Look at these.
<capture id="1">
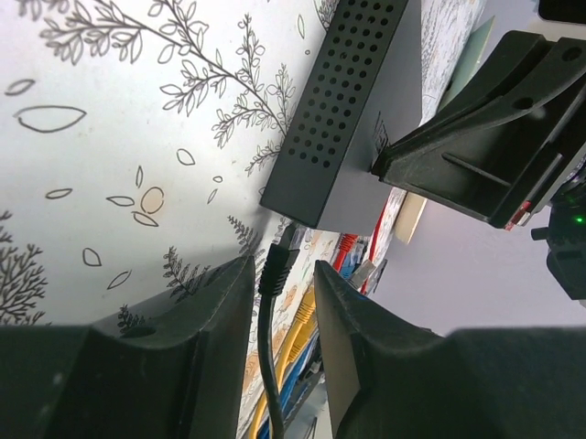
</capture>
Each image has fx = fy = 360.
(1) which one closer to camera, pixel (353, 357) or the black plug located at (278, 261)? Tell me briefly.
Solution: Going with pixel (353, 357).
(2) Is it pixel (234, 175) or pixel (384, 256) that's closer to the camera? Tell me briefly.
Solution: Pixel (234, 175), I think.
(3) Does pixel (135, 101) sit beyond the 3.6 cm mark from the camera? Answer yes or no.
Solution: Yes.
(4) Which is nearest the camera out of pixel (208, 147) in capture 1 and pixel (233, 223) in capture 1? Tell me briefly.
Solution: That's pixel (208, 147) in capture 1.
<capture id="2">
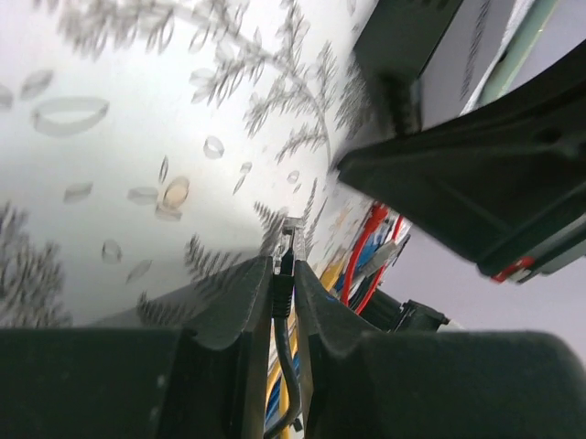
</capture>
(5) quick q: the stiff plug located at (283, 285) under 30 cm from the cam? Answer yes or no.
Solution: Yes.
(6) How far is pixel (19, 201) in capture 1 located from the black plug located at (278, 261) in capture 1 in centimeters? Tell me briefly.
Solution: Just about 9.9 cm.
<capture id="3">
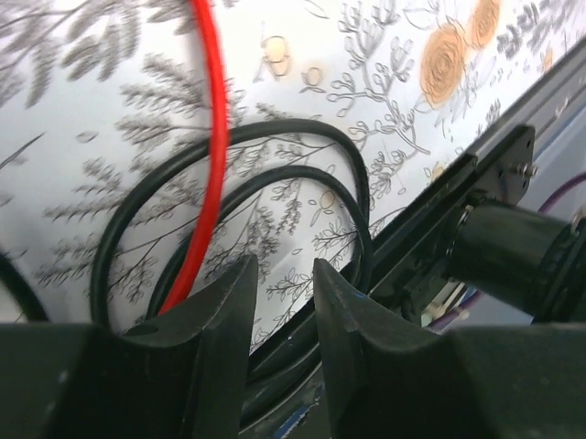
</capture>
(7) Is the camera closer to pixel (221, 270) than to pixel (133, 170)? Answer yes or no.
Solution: No.
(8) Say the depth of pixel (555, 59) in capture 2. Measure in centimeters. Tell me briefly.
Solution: Maybe 63.4 cm.
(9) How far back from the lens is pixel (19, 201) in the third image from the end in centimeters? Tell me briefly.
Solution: Depth: 6.1 cm.
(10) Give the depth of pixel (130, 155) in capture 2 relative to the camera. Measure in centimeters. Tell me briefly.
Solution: I'd estimate 6.8 cm.
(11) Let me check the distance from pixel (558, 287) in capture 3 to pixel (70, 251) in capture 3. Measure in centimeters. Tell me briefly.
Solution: I'd say 23.1 cm.
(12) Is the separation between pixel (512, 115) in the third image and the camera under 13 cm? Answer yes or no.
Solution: No.
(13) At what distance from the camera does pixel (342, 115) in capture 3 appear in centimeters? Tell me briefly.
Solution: The depth is 15.6 cm.
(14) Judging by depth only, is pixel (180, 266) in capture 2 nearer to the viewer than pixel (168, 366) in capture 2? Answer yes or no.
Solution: No.
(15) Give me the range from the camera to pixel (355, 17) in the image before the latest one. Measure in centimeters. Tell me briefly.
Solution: Depth: 11.2 cm.
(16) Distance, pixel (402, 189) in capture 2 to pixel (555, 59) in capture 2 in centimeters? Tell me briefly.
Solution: Roughly 69.4 cm.
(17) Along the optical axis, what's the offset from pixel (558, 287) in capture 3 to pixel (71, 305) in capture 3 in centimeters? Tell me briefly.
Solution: -8.0 cm.
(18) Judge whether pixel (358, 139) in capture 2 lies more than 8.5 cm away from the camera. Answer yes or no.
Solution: Yes.
